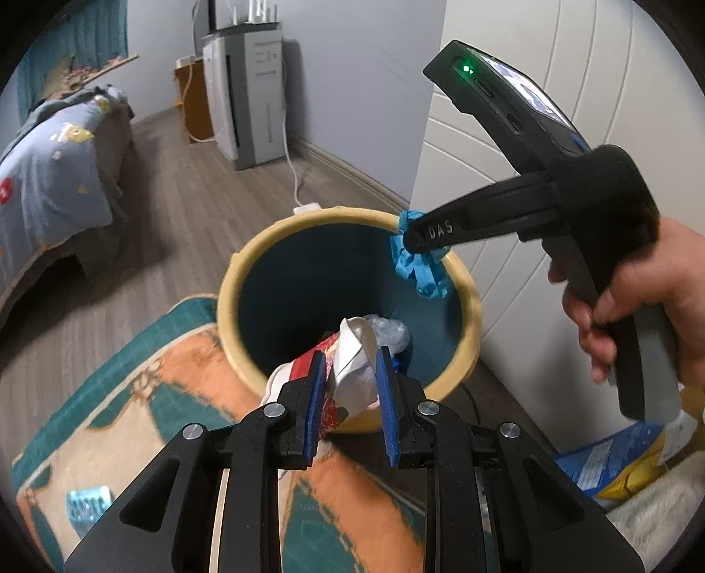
1. How much distance separates the camera from the blue wad at (419, 269)? I need it in meters.
Around 0.21 meters
2. How much distance separates the camera from the patterned rug at (131, 396)? I need it in meters.
Around 0.18 meters
3. How much distance separates the camera from the point at (450, 121)? I need it in meters.
Around 0.32 meters
4. How much distance separates the camera from the point at (277, 263)? I need it in meters.
Around 0.31 meters
5. How much distance separates the camera from the point at (444, 135)? I need it in meters.
Around 0.34 meters
6. How much distance separates the camera from the point at (228, 87)? I need it in meters.
Around 0.67 meters
7. i need the depth for the point at (347, 148)
I need it in meters.
Around 0.78 meters
